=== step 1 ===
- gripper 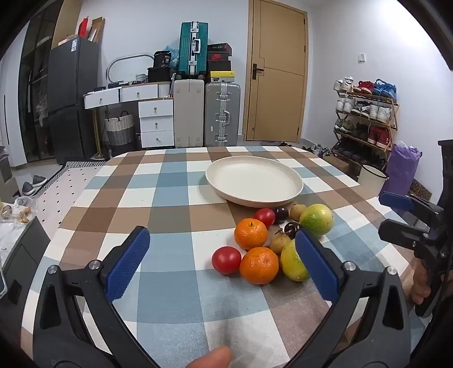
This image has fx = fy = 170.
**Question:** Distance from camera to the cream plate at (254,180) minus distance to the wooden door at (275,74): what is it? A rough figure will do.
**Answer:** -180cm

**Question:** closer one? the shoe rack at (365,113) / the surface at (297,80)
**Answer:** The shoe rack at (365,113)

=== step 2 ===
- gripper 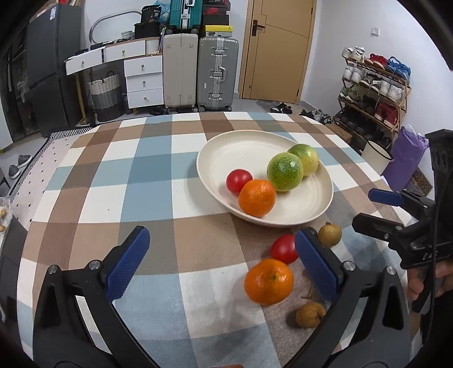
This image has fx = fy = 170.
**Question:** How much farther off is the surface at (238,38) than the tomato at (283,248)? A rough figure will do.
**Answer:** 154cm

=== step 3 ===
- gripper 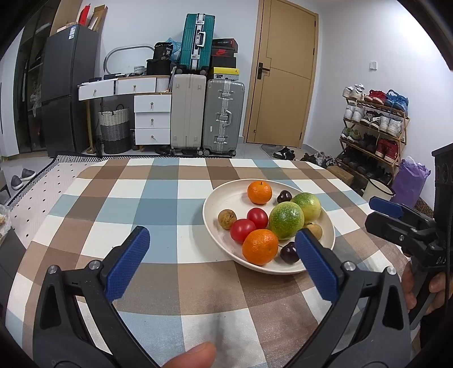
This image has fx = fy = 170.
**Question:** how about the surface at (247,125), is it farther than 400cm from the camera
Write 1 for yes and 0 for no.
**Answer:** 0

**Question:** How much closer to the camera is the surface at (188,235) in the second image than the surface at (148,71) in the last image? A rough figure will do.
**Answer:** 126cm

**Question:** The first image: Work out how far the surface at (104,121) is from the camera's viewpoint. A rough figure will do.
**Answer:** 180cm

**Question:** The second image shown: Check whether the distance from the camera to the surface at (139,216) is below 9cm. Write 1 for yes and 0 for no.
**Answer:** 0

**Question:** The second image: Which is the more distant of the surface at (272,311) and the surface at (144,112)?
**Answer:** The surface at (144,112)

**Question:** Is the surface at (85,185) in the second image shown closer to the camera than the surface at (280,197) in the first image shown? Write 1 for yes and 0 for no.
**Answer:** 1

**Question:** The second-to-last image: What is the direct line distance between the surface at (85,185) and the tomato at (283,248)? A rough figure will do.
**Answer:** 32cm

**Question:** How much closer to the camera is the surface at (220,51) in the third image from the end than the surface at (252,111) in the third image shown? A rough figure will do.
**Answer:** 63cm

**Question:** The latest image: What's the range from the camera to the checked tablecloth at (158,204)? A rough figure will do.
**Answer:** 30cm

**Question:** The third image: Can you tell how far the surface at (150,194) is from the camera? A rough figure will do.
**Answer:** 32cm

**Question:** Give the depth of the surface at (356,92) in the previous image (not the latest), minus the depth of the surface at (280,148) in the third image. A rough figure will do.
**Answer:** -124cm

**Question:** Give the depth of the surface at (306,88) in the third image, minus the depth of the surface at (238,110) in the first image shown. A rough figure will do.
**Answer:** 40cm

